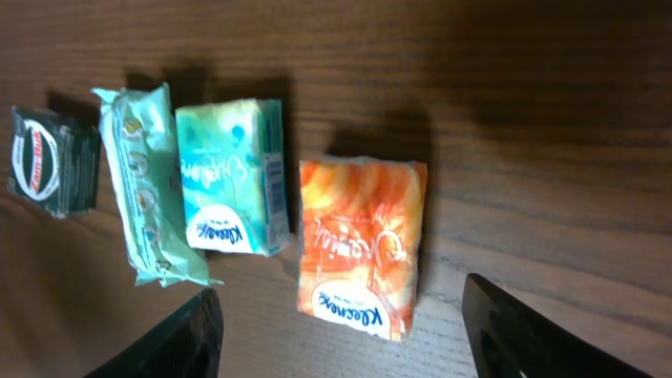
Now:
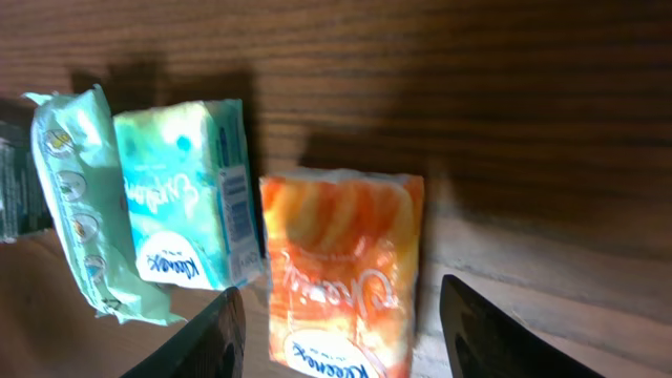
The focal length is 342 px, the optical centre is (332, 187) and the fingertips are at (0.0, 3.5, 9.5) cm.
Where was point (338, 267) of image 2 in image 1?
[361, 228]
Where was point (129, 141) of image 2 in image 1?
[189, 129]
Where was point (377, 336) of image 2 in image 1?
[389, 283]
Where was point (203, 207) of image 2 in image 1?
[250, 184]
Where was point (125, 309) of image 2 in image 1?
[174, 269]
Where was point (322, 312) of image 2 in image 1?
[347, 264]
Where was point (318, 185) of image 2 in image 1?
[347, 166]
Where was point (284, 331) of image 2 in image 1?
[313, 283]
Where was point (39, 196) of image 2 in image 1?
[89, 179]
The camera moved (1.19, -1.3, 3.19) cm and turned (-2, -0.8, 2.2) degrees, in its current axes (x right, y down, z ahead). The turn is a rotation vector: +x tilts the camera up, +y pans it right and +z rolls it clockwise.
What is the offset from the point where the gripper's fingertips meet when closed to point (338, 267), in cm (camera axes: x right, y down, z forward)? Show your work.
In image 1: (361, 228)
Lens distortion: small
With the camera's turn undone = (361, 228) rotated by (2, 0.8, -2.2) degrees = (367, 215)
Parallax in y = 215 - 267 = -52 px
Pixels from centre = 215 - 187 = 28 px
Depth = (focal length * move down - pixels from centre * move ahead) / parallax = (342 * (-1.3) - 28 * 3.19) / (-52) = (-444.6 - 89.32) / (-52) = -533.92 / (-52) = 10.3 cm
Right of the camera = (x - centre x) * depth / focal length = (338 - 332) * 10.3 / 342 = 0.2 cm
Down from the camera = (y - centre y) * depth / focal length = (267 - 187) * 10.3 / 342 = 2.4 cm
From the fingertips = (right, down, depth) - fingertips = (0.2, 2.4, 10.3) - (0.0, 3.5, 9.5) = (0.2, -1.1, 0.8) cm
Between the fingers? maybe
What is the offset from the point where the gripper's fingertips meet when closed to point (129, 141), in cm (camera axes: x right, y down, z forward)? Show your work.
In image 1: (189, 129)
Lens distortion: small
With the camera's turn undone = (189, 129) rotated by (2, 0.8, -2.2) degrees = (191, 122)
Parallax in x = 191 - 129 = 62 px
Pixels from centre = 191 - 332 = -141 px
Depth = (focal length * move right - pixels from centre * move ahead) / parallax = (342 * 1.19 - (-141) * 3.19) / 62 = (406.98 - (-449.79)) / 62 = 856.77 / 62 = 13.8 cm
Right of the camera = (x - centre x) * depth / focal length = (129 - 332) * 13.8 / 342 = -8.2 cm
Down from the camera = (y - centre y) * depth / focal length = (141 - 187) * 13.8 / 342 = -1.9 cm
From the fingertips = (right, down, depth) - fingertips = (-8.2, -1.9, 13.8) - (0.0, 3.5, 9.5) = (-8.2, -5.4, 4.3) cm
Between the fingers? no
